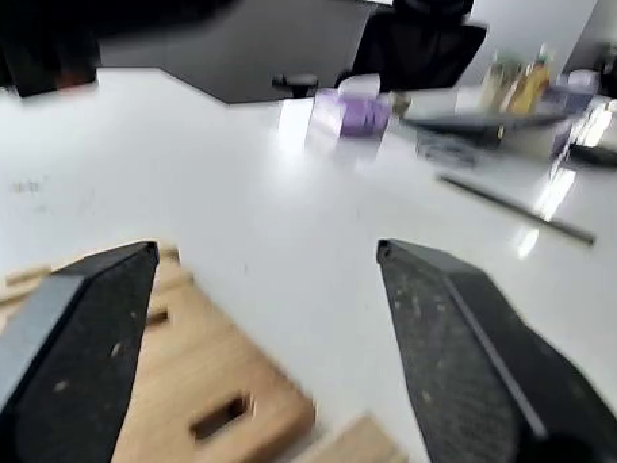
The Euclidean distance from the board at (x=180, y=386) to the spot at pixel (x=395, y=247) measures 0.187 m.
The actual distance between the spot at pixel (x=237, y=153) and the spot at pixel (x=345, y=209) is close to 0.191 m.
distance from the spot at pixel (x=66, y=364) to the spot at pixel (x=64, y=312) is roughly 0.008 m
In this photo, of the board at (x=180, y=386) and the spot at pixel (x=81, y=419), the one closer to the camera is the spot at pixel (x=81, y=419).
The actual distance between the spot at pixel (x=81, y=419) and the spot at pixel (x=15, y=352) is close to 0.017 m.
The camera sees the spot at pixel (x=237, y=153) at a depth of 0.589 m.
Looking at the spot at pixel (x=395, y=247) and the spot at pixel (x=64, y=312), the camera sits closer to the spot at pixel (x=64, y=312).
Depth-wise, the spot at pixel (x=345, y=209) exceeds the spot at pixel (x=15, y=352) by 0.447 m.
